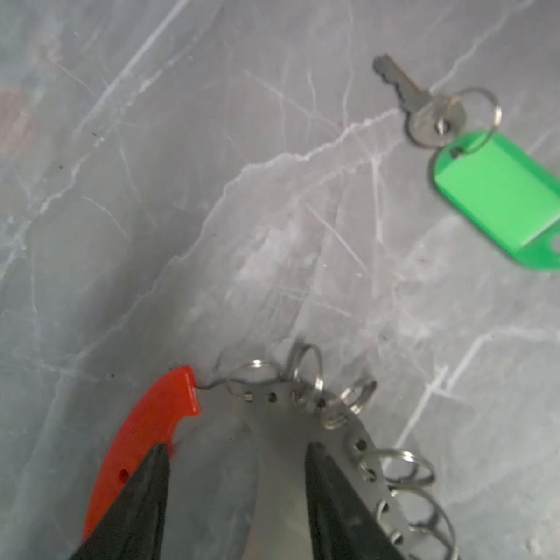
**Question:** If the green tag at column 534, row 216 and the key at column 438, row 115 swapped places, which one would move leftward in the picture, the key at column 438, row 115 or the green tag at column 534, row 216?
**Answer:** the green tag

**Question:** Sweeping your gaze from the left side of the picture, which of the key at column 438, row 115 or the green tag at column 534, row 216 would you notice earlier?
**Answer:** the key

